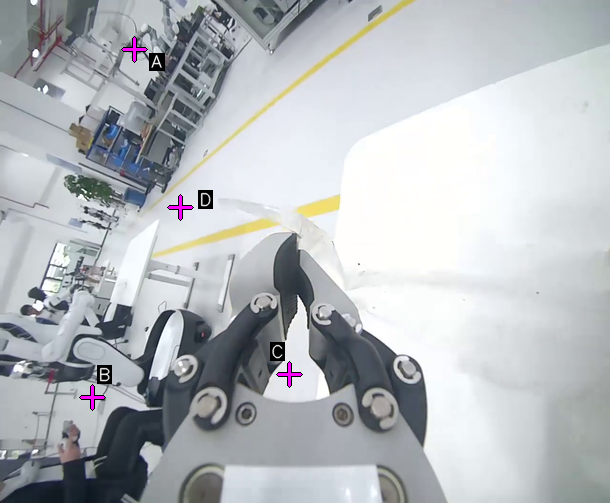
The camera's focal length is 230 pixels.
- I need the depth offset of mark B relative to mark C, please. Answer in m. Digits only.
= 2.45
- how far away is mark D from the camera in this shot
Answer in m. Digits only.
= 3.40
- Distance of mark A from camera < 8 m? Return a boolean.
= true
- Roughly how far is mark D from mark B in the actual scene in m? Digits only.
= 3.65
